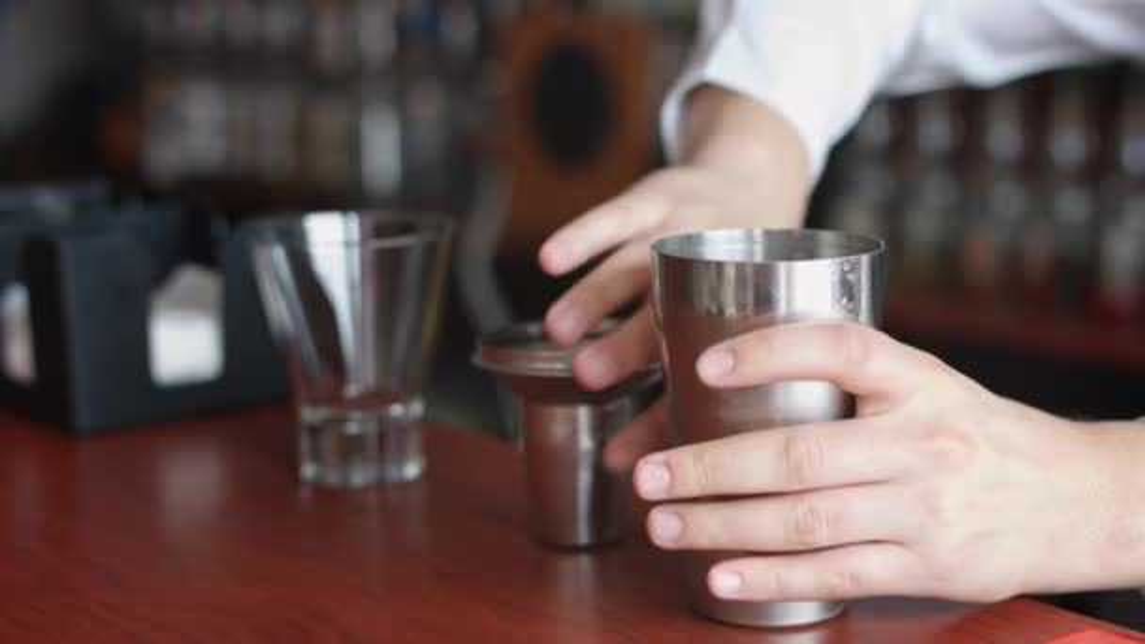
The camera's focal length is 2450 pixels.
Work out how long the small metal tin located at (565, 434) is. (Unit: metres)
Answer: approximately 0.080 m
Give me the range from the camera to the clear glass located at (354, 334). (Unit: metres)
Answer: approximately 0.939 m
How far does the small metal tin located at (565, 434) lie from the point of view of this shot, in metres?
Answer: approximately 0.843 m
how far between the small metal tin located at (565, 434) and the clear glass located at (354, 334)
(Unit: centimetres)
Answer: approximately 13.0 cm
